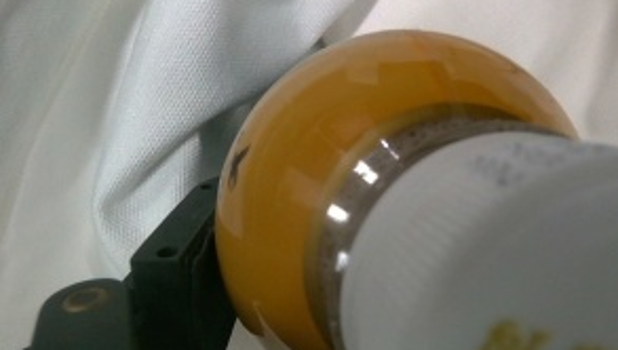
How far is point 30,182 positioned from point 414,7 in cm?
14.8

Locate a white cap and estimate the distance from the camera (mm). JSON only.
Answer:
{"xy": [576, 289], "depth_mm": 43}

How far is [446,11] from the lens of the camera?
0.606 feet

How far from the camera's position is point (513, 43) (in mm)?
188

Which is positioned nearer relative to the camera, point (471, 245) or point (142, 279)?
point (471, 245)

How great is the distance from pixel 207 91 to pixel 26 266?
8.2cm

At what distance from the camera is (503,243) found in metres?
0.04

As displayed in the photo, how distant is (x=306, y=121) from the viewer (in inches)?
3.07

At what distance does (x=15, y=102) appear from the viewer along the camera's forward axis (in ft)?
0.36

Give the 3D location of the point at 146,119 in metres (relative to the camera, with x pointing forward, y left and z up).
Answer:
(0.109, 0.037, 0.013)

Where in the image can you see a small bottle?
(395, 237)

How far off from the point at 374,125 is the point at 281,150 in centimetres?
1.7

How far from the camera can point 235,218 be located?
0.278 ft

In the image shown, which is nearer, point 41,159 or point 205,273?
point 205,273

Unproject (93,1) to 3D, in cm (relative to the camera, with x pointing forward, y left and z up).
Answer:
(11.8, 5.3, 4.4)

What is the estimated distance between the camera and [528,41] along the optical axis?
18.9 centimetres

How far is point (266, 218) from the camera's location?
8.0 cm

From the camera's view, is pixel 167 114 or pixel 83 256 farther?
pixel 83 256
